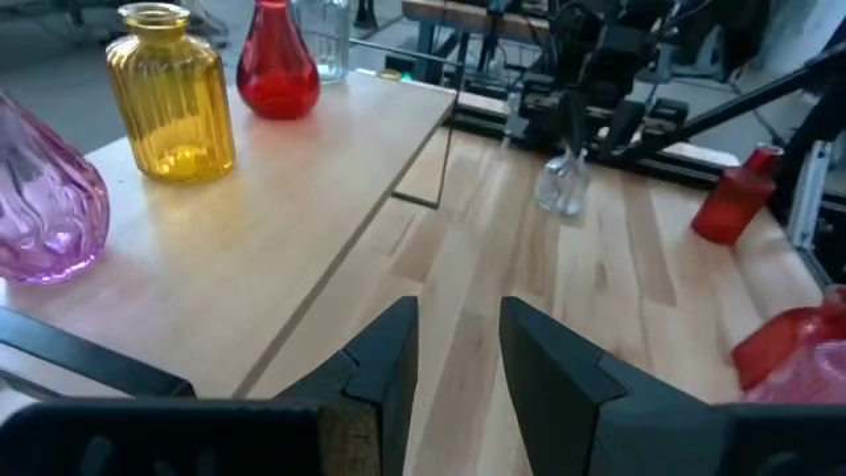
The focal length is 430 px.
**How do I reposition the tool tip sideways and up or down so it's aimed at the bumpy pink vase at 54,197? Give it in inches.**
Jog 6.7 inches to the left and 0.4 inches up.

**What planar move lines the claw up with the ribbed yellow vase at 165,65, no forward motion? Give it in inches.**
The offset is 6.0 inches to the left and 2.6 inches up.

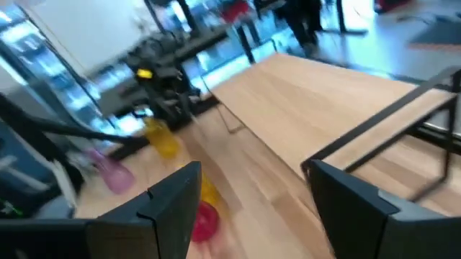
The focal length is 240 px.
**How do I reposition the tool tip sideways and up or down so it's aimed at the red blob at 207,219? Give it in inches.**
Jog 2.3 inches to the left and 8.8 inches down.

